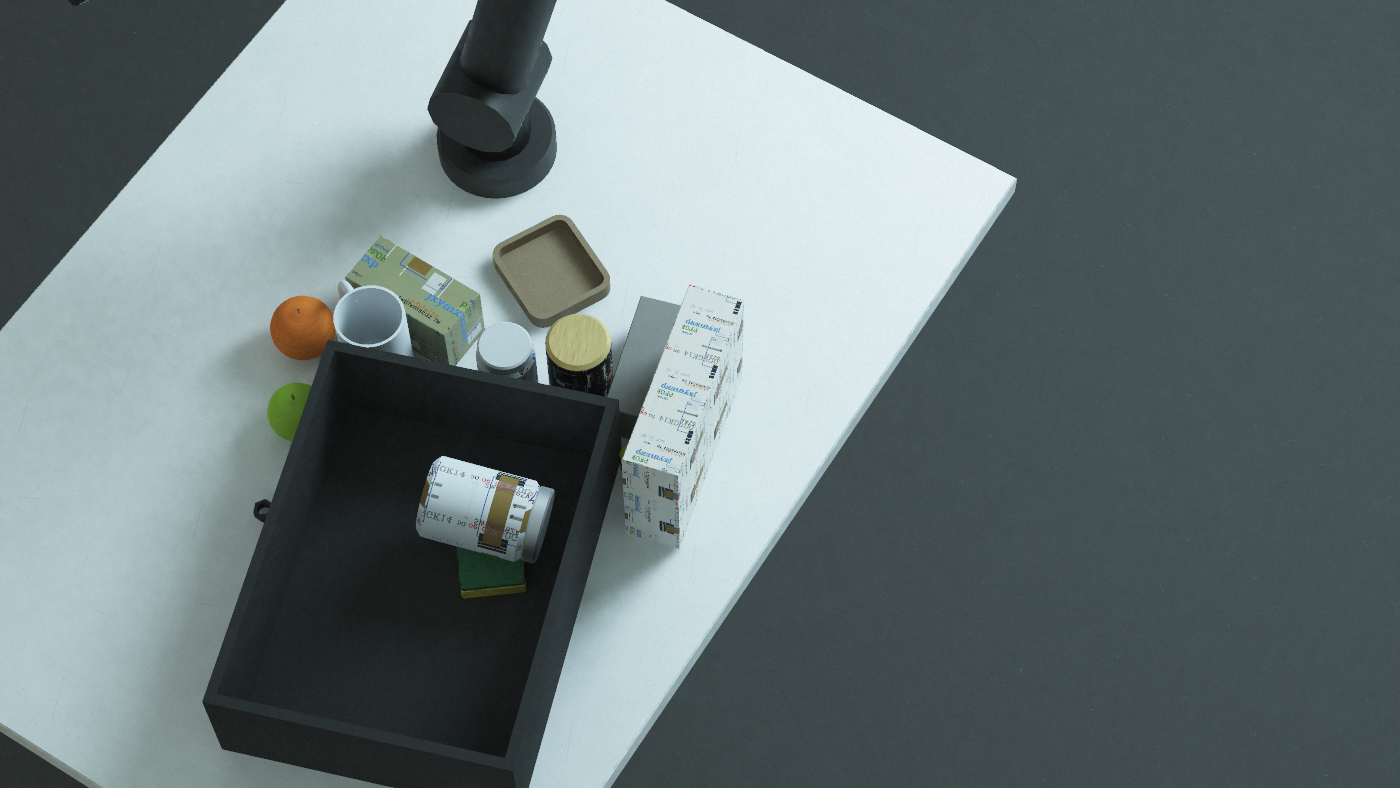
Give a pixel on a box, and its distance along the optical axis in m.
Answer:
(425, 300), 2.817 m

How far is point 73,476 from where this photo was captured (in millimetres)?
2804

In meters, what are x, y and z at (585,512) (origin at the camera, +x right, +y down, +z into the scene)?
(-0.111, 0.114, 2.650)

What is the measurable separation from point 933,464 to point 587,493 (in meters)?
1.25

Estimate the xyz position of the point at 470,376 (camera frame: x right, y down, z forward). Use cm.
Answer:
(-22.8, -1.7, 272.2)

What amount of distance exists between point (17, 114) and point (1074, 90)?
1590mm

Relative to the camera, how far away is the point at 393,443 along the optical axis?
2.82m

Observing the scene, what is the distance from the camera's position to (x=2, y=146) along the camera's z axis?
409.0 cm

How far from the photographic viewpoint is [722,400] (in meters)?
2.77

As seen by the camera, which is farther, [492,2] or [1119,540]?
[1119,540]

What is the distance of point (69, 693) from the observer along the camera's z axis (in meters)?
2.69

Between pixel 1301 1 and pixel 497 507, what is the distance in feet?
6.70

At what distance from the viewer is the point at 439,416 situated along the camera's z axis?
2810 mm

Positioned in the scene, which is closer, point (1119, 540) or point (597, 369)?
point (597, 369)

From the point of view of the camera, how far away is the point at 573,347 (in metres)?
2.74

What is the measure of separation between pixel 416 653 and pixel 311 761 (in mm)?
154

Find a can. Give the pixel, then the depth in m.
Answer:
(580, 354), 2.732 m

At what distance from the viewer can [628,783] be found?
360.4 centimetres

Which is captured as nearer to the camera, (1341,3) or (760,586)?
(760,586)
